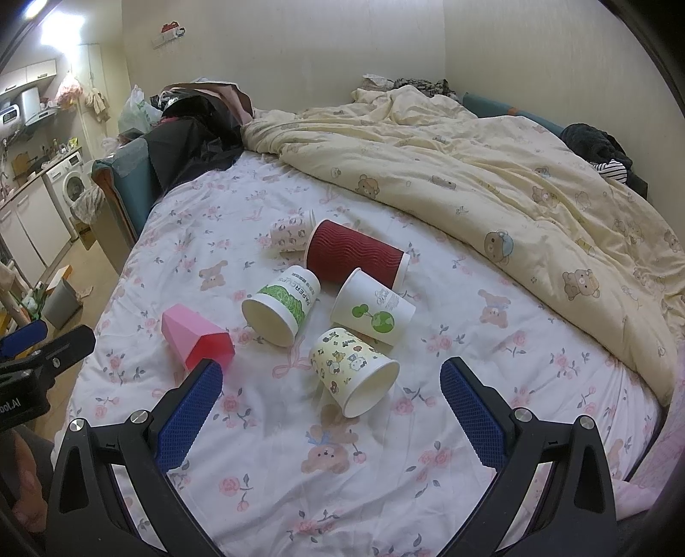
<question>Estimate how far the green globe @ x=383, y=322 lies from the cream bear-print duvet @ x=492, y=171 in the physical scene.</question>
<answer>roughly 0.526 metres</answer>
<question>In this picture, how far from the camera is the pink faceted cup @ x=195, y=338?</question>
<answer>roughly 0.242 metres</answer>
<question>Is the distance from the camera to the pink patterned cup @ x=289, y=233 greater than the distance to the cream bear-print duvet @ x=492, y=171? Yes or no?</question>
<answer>no</answer>
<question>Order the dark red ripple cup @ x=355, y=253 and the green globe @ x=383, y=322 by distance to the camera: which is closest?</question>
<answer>the green globe</answer>
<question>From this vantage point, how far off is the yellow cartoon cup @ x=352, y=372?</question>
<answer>roughly 0.218 metres</answer>
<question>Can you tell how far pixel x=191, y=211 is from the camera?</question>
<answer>roughly 0.543 metres</answer>
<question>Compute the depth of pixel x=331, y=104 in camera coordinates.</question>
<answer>roughly 1.314 metres</answer>
